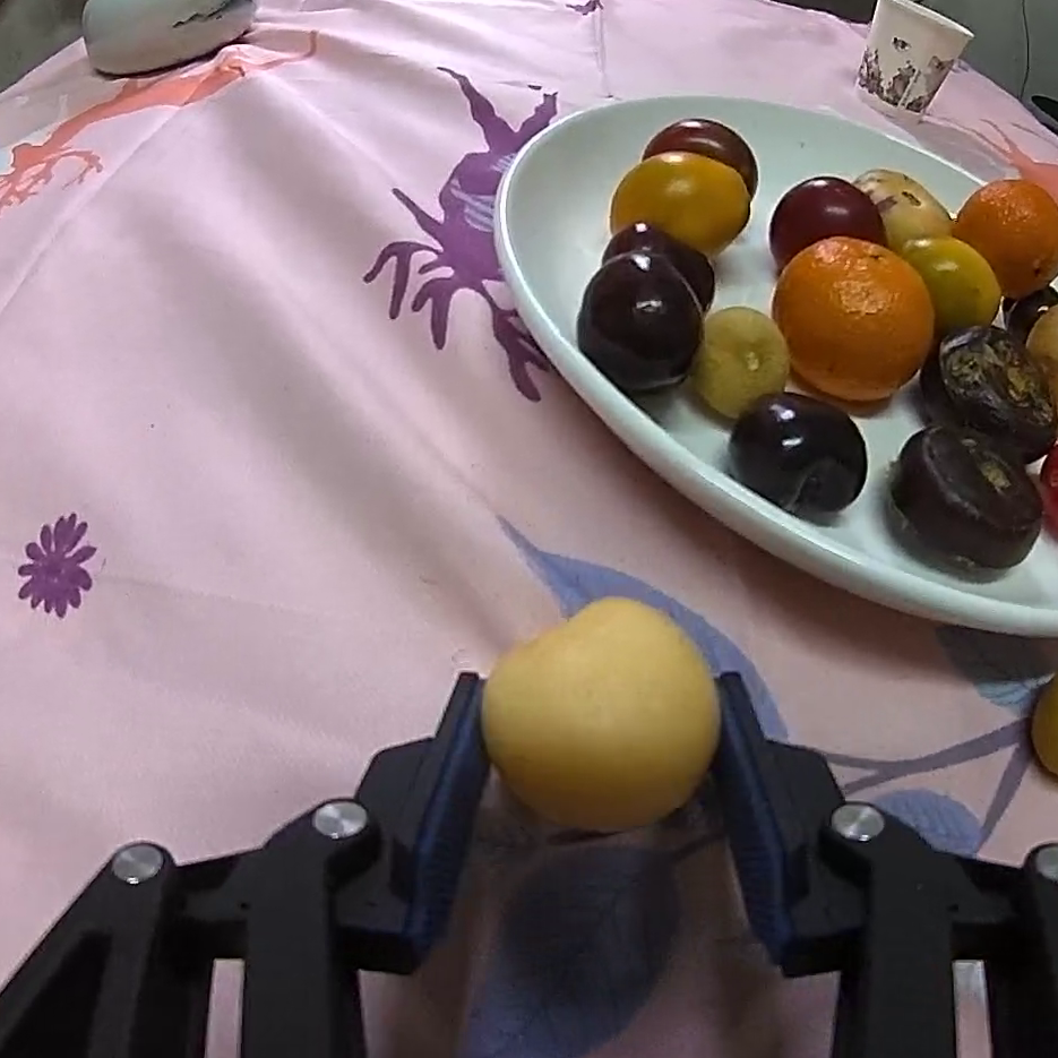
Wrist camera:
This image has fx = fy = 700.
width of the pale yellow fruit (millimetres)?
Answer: 37 mm.
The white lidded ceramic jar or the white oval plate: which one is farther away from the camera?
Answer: The white lidded ceramic jar.
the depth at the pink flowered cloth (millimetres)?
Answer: 170 mm.
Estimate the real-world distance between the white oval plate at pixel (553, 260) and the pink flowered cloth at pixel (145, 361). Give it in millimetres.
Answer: 124 mm.
